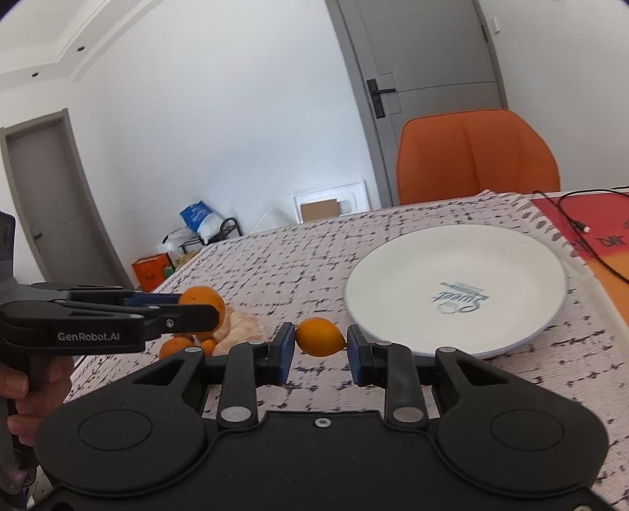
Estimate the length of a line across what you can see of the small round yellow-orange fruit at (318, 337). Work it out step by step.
Physical size ≈ 2.0 cm
Edge pixels: (307, 318), (329, 355)
Apparent size = √((329 - 307)² + (355 - 318)²) = 43 px
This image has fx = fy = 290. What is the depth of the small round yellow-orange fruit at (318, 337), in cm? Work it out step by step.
Depth = focal length × physical size / apparent size = 290 × 2.0 / 43 = 13.5 cm
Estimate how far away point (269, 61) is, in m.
1.48
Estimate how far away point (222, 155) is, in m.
1.83
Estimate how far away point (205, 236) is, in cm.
189.4
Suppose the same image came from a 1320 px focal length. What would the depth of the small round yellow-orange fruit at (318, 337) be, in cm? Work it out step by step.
Depth = focal length × physical size / apparent size = 1320 × 2.0 / 43 = 61.4 cm
